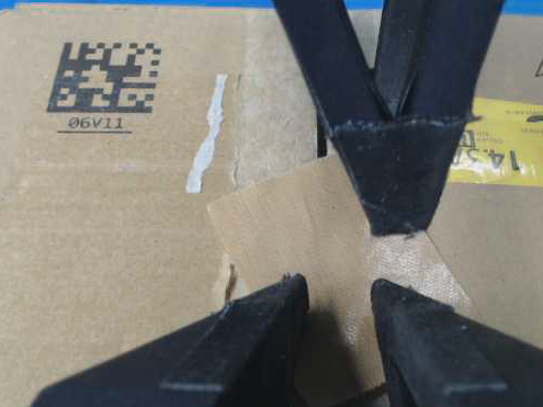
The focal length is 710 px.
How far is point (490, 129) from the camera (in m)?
0.209
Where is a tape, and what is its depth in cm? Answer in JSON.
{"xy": [282, 226], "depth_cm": 18.4}
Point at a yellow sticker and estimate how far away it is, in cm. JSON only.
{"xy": [528, 149], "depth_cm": 20.6}
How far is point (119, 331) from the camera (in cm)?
16.6
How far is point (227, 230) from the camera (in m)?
0.182
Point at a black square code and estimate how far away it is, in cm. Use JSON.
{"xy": [102, 77], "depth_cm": 21.1}
